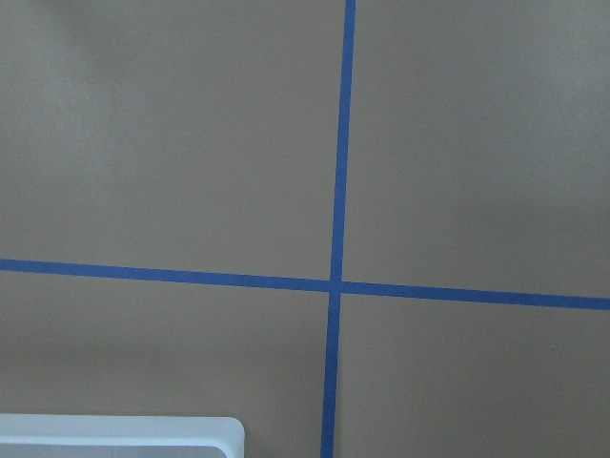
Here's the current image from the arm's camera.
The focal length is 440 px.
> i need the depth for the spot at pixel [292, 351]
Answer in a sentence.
Its depth is about 0.368 m.
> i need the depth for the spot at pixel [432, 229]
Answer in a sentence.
Its depth is about 0.386 m.
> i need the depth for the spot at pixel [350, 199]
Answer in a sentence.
Its depth is about 0.391 m.
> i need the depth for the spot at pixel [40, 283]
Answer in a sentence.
Its depth is about 0.377 m.
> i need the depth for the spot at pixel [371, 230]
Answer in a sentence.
Its depth is about 0.386 m.
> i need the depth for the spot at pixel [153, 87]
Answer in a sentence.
Its depth is about 0.409 m.
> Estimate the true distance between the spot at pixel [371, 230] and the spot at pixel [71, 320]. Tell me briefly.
Best guess: 0.265 m.
